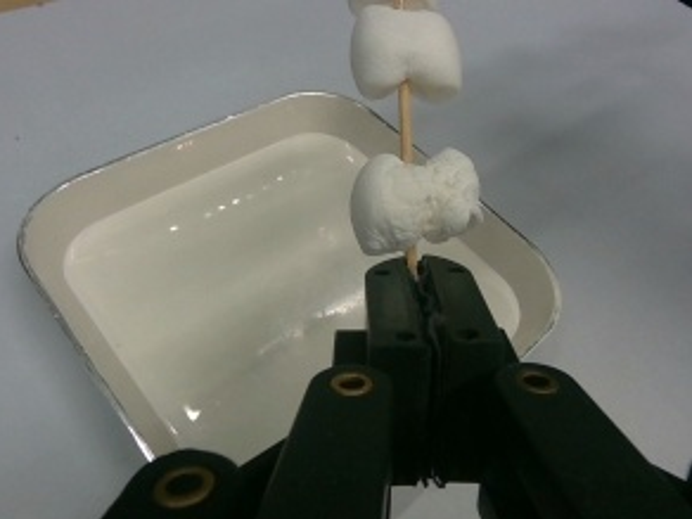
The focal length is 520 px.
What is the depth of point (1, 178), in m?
0.202
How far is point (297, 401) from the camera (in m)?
0.167
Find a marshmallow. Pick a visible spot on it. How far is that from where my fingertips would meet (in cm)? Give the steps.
Where the fingertips would meet: at (411, 314), depth ≈ 11.2 cm
Marshmallow: at (404, 48), depth ≈ 9.8 cm
Ahead = object depth - fingertip depth = 9.8 - 11.2 = -1.4 cm
Right of the fingertips ≈ -0.3 cm
Down from the fingertips ≈ -5.2 cm
Straight-line distance = √(ahead² + right² + down²) = √((-1.4)² + (-0.3)² + (-5.2)²) = 5.4 cm
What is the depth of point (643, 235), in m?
0.241
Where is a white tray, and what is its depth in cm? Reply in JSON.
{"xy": [195, 264], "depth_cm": 19.1}
